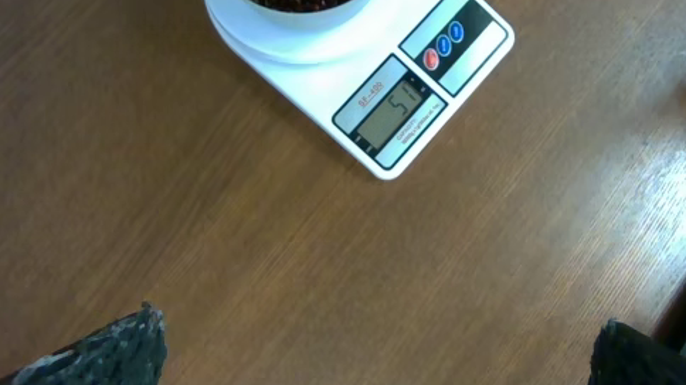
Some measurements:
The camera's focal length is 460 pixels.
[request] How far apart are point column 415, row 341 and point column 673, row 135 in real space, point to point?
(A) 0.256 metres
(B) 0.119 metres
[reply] (A) 0.256 metres
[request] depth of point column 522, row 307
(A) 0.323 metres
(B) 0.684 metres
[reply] (A) 0.323 metres
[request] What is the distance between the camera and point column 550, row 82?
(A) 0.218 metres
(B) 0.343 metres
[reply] (B) 0.343 metres
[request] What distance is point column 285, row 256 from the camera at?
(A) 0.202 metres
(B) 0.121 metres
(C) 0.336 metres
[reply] (C) 0.336 metres
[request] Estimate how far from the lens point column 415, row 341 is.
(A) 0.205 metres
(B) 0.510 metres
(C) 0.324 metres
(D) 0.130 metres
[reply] (C) 0.324 metres
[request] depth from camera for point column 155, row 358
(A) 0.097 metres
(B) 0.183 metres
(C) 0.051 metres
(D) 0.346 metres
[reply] (A) 0.097 metres
